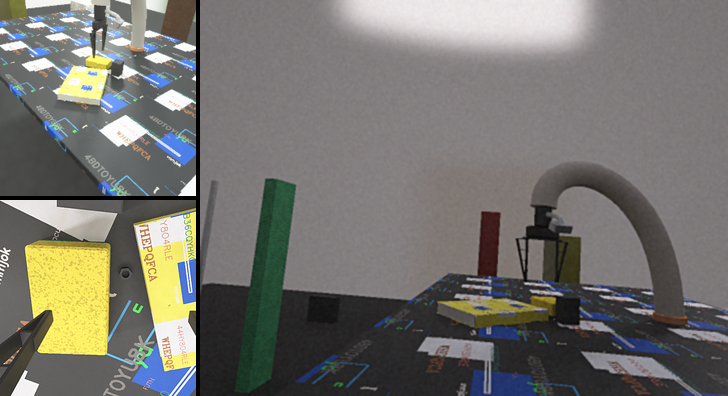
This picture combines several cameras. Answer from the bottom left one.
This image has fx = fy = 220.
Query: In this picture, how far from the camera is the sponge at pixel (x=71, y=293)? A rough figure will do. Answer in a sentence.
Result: Measured from the camera, the sponge at pixel (x=71, y=293) is 21 cm away.
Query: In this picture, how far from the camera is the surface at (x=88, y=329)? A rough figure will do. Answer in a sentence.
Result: Measured from the camera, the surface at (x=88, y=329) is 22 cm away.
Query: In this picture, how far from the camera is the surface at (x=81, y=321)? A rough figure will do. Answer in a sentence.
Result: Measured from the camera, the surface at (x=81, y=321) is 22 cm away.
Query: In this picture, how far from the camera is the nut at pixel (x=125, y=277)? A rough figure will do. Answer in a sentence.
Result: Measured from the camera, the nut at pixel (x=125, y=277) is 24 cm away.
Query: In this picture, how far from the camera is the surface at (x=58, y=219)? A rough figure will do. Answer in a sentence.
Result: Measured from the camera, the surface at (x=58, y=219) is 23 cm away.
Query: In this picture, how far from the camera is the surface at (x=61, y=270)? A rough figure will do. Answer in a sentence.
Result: Measured from the camera, the surface at (x=61, y=270) is 20 cm away.
